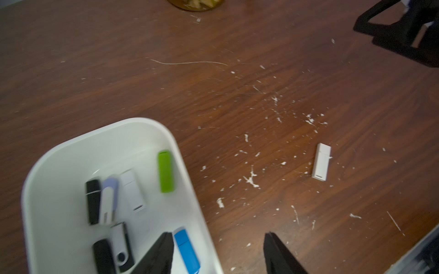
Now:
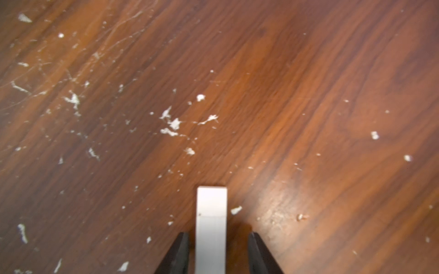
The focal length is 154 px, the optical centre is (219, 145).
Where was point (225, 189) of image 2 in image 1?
[330, 147]
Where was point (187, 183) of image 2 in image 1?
[313, 142]
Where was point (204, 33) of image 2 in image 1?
[326, 94]
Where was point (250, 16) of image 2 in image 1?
[344, 94]
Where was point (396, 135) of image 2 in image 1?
[393, 153]
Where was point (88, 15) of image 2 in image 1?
[285, 74]
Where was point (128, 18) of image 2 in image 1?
[299, 80]
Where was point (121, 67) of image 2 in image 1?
[294, 94]
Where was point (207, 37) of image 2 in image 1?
[327, 96]
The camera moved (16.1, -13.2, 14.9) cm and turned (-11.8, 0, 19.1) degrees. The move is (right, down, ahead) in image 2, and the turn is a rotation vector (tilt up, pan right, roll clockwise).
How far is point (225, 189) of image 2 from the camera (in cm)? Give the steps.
Same point in image 1: (330, 147)
Lens distortion: small
Without the rotation = (330, 147) rotated by (11.8, 0, -19.1) degrees = (324, 77)
Shift in y = 77 - 189 = -112 px
Pixels from centre = 77 - 145 = -68 px
Depth = (focal length · move down - pixels from centre · move ahead) / shift = (154 · (-13.2) - (-68) · 14.9) / (-112) = (-2032.8 - (-1013.2)) / (-112) = -1019.6 / (-112) = 9.1 cm
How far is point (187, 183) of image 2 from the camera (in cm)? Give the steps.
Same point in image 1: (313, 142)
Lens distortion: small
Without the rotation = (313, 142) rotated by (11.8, 0, -19.1) degrees = (306, 78)
Shift in x = 306 - 187 = 119 px
Pixels from centre = 306 - 219 = 87 px
Depth = (focal length · move right - pixels from centre · move ahead) / shift = (154 · 16.1 - 87 · 14.9) / 119 = (2479.4 - 1296.3) / 119 = 1183.1 / 119 = 9.9 cm
